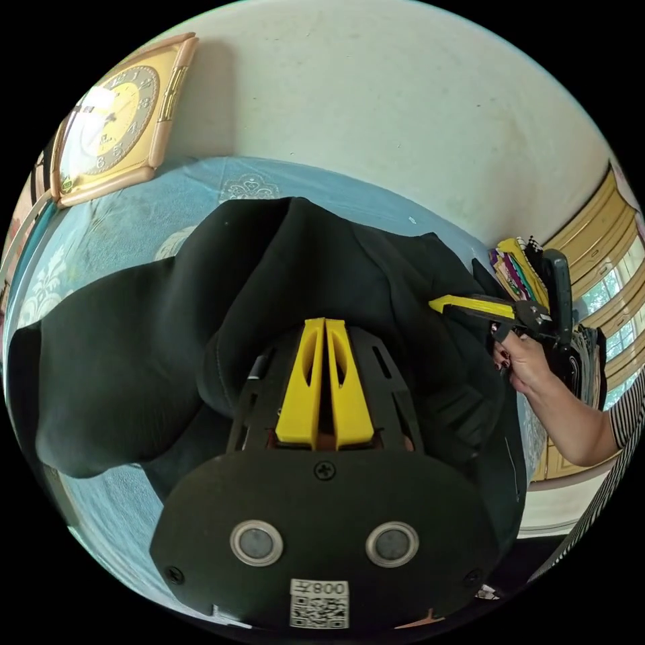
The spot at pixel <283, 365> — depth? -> Approximately 9.0 cm
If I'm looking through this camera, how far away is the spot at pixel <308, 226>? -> Approximately 17.4 cm
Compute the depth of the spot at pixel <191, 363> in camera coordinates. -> Approximately 13.7 cm
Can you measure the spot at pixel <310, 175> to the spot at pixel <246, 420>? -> Approximately 49.2 cm
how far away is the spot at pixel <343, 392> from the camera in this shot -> Approximately 7.7 cm
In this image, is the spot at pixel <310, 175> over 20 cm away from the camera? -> Yes
